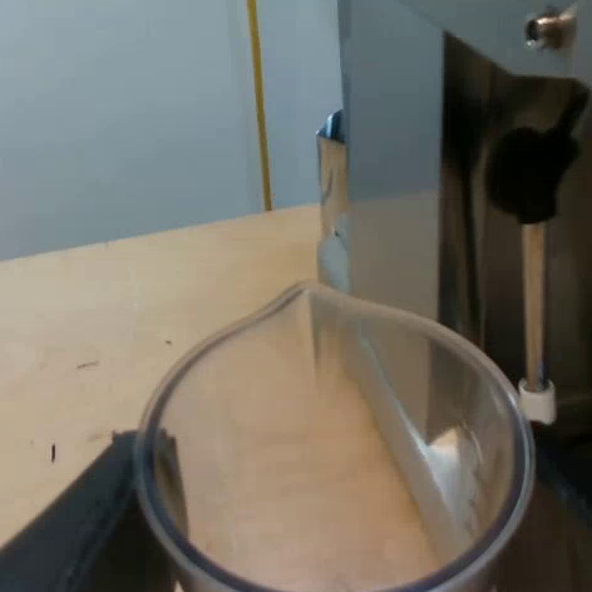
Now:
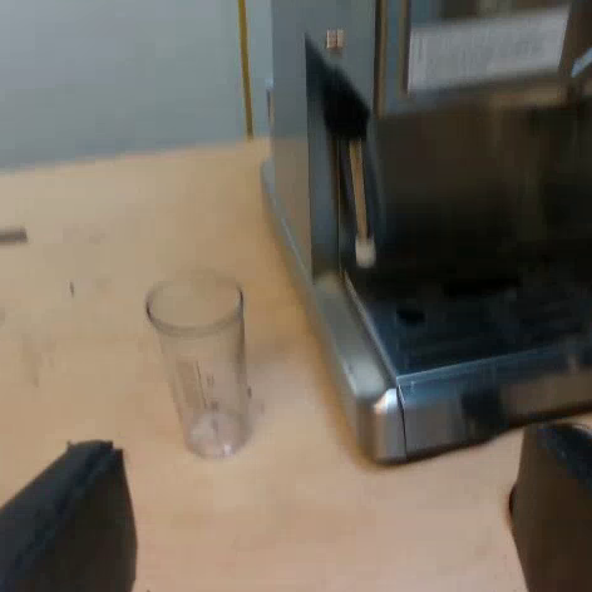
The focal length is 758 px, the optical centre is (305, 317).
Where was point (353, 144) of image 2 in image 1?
[528, 229]
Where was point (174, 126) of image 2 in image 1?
[181, 195]
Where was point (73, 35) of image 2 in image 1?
[57, 97]
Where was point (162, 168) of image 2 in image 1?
[175, 257]
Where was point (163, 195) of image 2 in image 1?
[179, 295]
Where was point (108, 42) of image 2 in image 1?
[99, 102]
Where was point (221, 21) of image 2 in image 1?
[231, 72]
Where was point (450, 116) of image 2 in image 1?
out of view
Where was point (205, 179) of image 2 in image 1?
[234, 270]
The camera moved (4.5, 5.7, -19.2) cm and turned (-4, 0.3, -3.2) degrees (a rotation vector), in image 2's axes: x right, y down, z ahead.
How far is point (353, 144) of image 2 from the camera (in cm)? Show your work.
Match in image 1: (528, 229)
Lens distortion: small
Corrected for the turn = (528, 229) rotated by (4, -0.3, 3.2) degrees = (532, 188)
Parallax in x = 532 - 353 = 179 px
Pixels from centre = 532 - 305 = 227 px
Depth = (focal length · move right - pixels from centre · move ahead) / parallax = (758 · 4.5 - 227 · (-19.2)) / 179 = (3411 - (-4358.4)) / 179 = 7769.4 / 179 = 43.4 cm
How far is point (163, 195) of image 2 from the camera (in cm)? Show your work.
Match in image 1: (179, 295)
Lens distortion: small
Corrected for the turn = (179, 295) rotated by (4, -0.3, 3.2) degrees = (177, 235)
Parallax in y = 235 - 195 = 40 px
Pixels from centre = 235 - 317 = -82 px
Depth = (focal length · move down - pixels from centre · move ahead) / parallax = (758 · 5.7 - (-82) · (-19.2)) / 40 = (4320.6 - 1574.4) / 40 = 2746.2 / 40 = 68.7 cm
